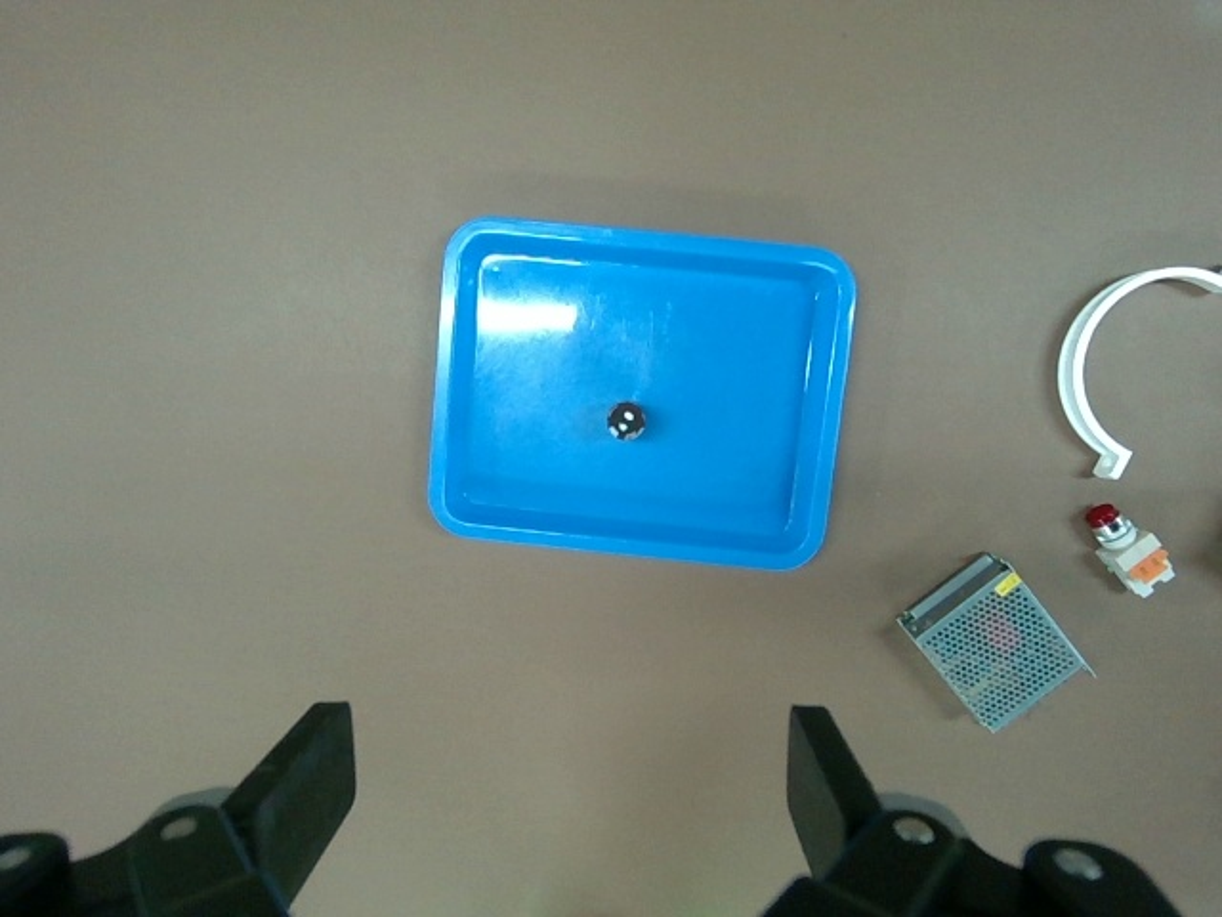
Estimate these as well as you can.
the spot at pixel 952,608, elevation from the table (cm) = 4
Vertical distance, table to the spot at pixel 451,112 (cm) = 0
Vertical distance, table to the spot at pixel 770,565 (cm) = 3
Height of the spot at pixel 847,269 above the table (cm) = 3
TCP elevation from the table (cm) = 48
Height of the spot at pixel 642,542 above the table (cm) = 3
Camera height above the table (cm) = 64
